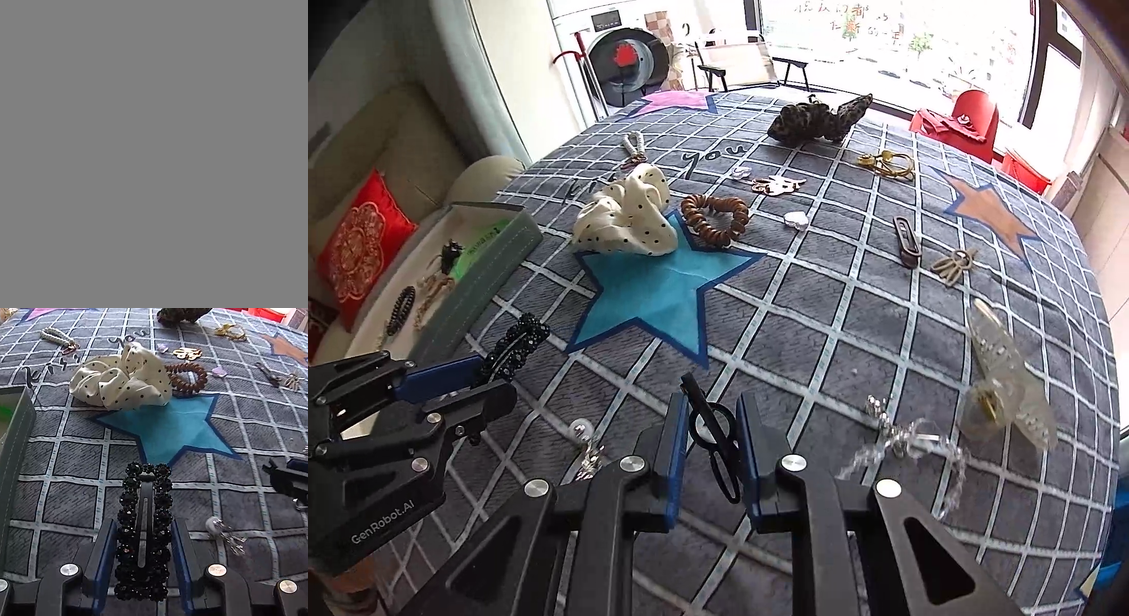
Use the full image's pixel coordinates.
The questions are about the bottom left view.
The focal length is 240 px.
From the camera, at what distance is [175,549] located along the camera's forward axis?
10.4 cm

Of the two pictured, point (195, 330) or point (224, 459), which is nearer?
point (224, 459)

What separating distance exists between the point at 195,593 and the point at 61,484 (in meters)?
0.129

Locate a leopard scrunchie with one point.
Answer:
[186,309]

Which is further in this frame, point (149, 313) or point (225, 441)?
point (149, 313)

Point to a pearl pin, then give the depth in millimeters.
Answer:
(224,532), 159 millimeters

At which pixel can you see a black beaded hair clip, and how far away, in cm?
(144, 510), 13.1 cm

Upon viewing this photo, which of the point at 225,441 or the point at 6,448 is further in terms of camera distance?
the point at 225,441

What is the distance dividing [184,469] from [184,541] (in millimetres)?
92

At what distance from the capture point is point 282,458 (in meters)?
0.205

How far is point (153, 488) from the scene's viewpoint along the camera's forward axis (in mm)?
138

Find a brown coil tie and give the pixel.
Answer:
[188, 378]

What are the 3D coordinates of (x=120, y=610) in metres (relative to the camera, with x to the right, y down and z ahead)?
(-0.020, 0.092, 0.124)

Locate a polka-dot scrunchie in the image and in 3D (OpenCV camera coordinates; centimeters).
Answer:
(120,382), at (-2.7, -6.6, 18.6)

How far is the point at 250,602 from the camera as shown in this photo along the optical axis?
0.202 ft

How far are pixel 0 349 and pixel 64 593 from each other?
37.1cm

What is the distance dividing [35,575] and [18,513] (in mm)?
48

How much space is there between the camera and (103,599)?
0.247 ft

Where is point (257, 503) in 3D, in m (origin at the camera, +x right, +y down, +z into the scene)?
(0.084, 0.033, 0.175)

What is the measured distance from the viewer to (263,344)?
35.2cm

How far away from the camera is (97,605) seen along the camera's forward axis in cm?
6.7

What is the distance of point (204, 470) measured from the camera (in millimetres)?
188

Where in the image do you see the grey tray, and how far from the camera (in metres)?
[12, 479], 0.155 metres
